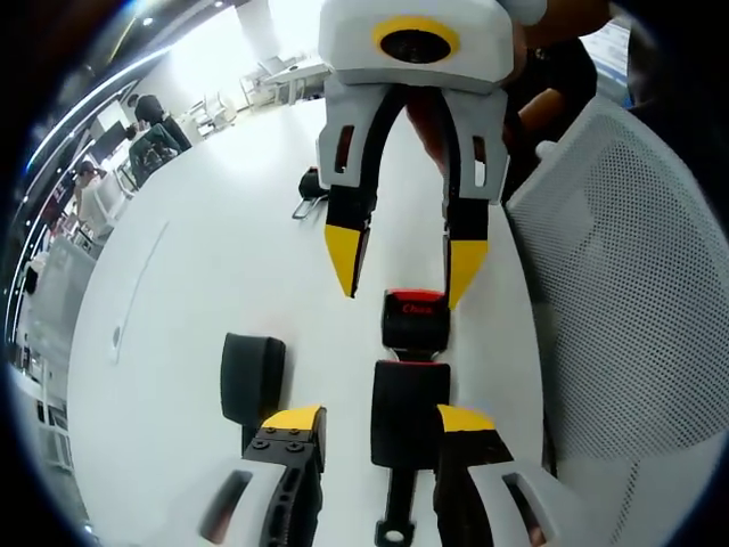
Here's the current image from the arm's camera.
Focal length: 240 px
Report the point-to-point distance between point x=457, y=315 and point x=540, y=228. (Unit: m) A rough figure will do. about 0.13 m
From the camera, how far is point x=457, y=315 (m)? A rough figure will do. about 0.19 m
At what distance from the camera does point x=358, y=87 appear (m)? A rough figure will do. about 0.09 m
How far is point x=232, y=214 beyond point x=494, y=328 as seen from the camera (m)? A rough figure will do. about 0.10 m
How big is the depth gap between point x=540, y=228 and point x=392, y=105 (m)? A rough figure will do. about 0.10 m
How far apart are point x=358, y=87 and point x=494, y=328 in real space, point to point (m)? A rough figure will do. about 0.19 m
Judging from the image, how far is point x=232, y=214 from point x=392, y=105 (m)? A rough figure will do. about 0.27 m
